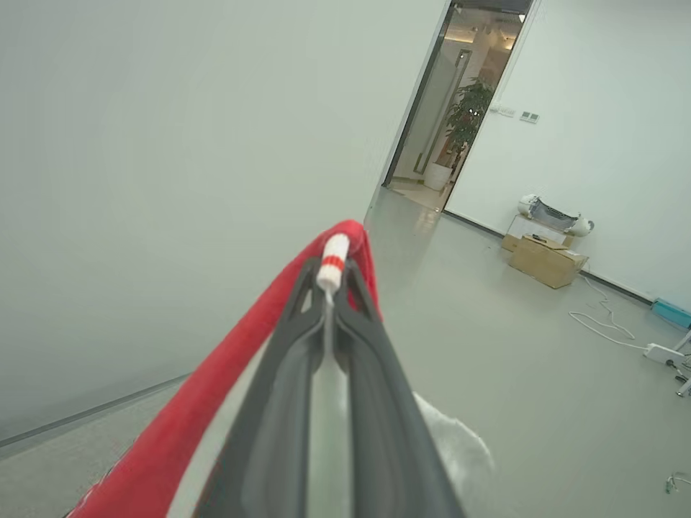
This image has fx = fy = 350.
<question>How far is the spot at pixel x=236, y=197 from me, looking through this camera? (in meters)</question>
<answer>That's 0.71 m.</answer>
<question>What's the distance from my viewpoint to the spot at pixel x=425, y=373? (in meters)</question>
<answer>Roughly 1.35 m from the viewpoint.</answer>
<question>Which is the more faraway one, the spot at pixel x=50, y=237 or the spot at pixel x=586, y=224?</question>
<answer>I'd go with the spot at pixel x=586, y=224.</answer>
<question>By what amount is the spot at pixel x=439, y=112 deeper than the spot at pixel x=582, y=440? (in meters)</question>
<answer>About 2.98 m further away.</answer>
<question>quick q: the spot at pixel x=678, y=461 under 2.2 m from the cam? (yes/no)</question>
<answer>Yes.</answer>
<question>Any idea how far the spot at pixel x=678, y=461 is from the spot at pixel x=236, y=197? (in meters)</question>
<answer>About 1.85 m apart.</answer>
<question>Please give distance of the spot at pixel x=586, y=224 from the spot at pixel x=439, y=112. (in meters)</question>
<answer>2.03 m</answer>
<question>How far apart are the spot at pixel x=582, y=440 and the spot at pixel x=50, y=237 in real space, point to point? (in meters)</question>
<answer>Looks like 1.66 m.</answer>
